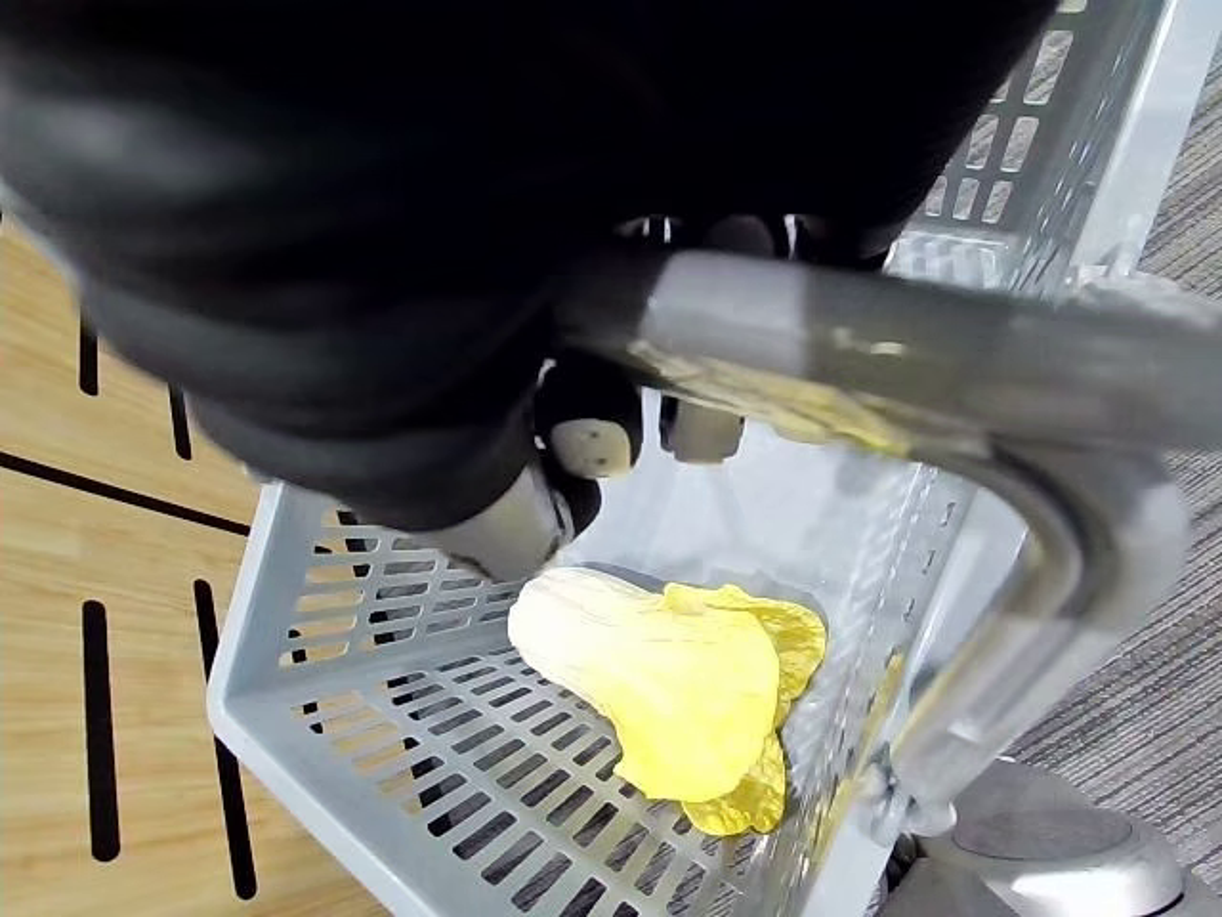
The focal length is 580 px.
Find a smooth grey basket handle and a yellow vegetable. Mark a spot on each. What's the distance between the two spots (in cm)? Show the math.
Smooth grey basket handle: at (1045, 402), depth ≈ 4.8 cm
Yellow vegetable: at (694, 669), depth ≈ 29.5 cm
Difference in the image plane ≈ 10.5 cm
Depth difference = 29.5 - 4.8 = 24.7 cm
Total distance = sqrt(difference in the image plane^2 + depth difference^2) = sqrt(10.5^2 + 24.7^2) = 26.8 cm
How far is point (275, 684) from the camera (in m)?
0.280
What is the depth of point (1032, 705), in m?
0.084
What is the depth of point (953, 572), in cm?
12.5
